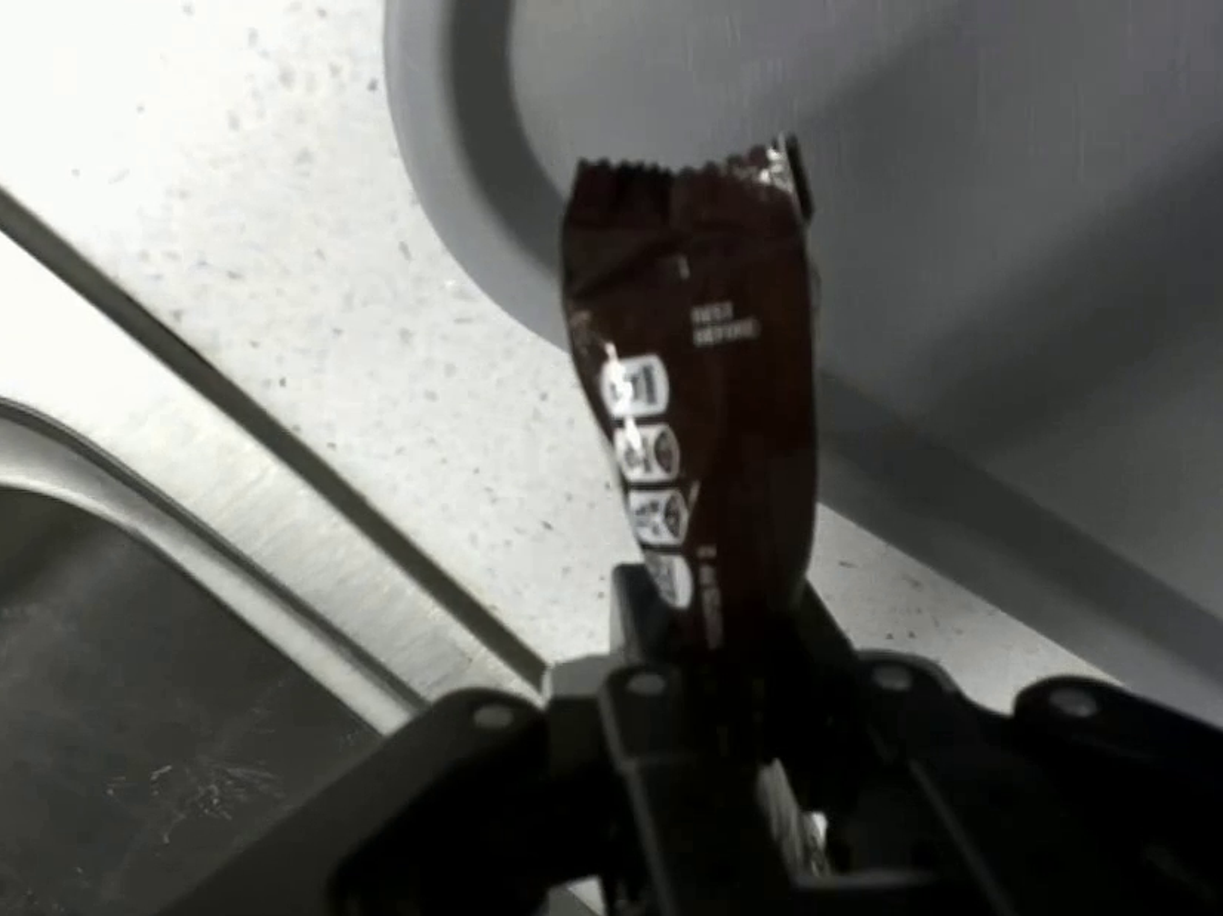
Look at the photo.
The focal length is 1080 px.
The breadth of the brown sachet located at <702, 400> is about 0.026 m.
Checking the brown sachet located at <702, 400> against the sink located at <208, 460>, the one with less depth is the brown sachet.
Tip to tip, the brown sachet located at <702, 400> measures about 0.059 m.
